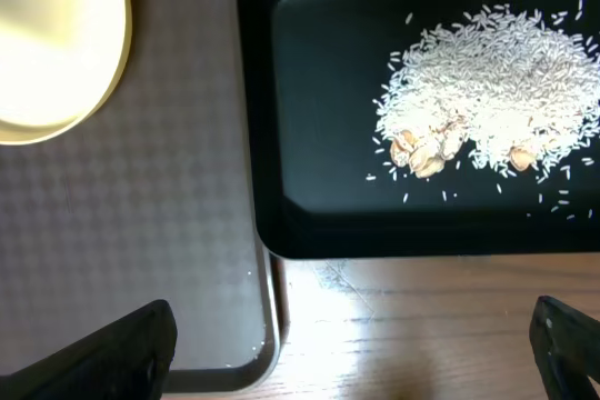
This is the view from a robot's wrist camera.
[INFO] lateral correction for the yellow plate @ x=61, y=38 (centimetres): left by 20.9
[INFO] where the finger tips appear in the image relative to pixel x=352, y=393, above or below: above
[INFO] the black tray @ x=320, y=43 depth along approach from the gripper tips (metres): 0.201
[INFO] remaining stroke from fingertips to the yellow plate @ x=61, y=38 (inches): 8.4
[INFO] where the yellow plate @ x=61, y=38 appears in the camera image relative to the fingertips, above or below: above
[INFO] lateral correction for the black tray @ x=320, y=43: left
